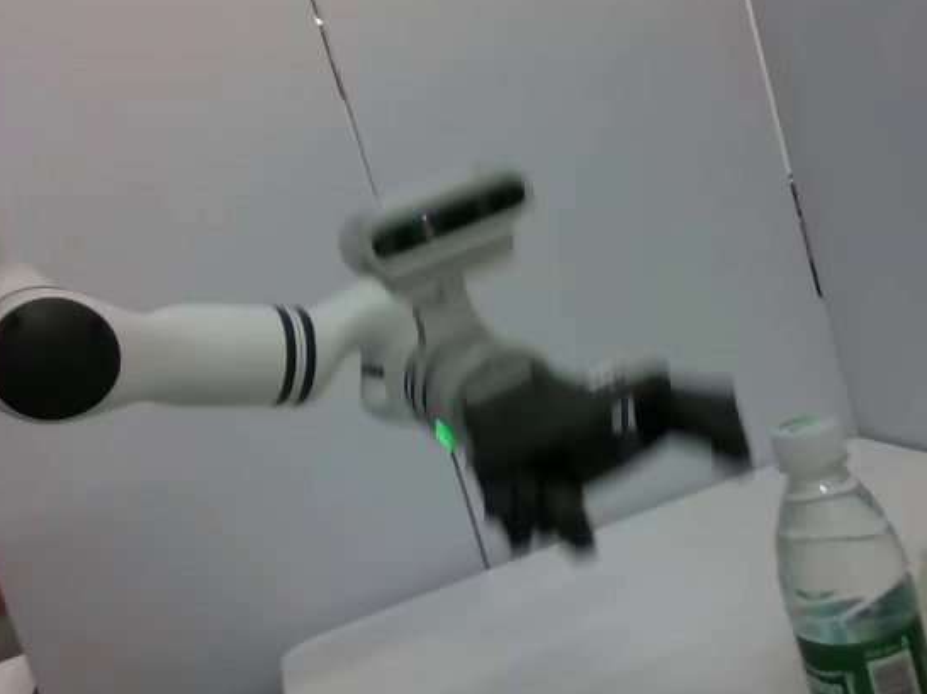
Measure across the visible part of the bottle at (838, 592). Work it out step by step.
True size ~ 5.7 cm
Edge pixels: (787, 605), (909, 575)
Size in pixels = sqrt((909 - 787)**2 + (605 - 575)**2) = 126 px
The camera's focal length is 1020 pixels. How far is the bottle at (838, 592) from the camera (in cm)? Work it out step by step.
Distance from the camera = focal length * true size / size in pixels = 1020 * 5.7 / 126 = 46.1 cm
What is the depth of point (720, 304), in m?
1.014
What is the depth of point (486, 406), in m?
0.502
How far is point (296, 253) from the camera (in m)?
0.909
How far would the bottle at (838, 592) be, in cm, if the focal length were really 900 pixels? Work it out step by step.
Distance from the camera = focal length * true size / size in pixels = 900 * 5.7 / 126 = 40.7 cm
